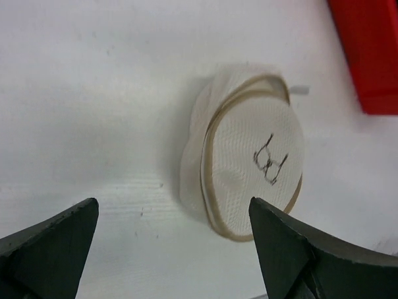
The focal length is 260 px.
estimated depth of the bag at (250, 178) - 10.2 inches
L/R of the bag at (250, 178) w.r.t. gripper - Right
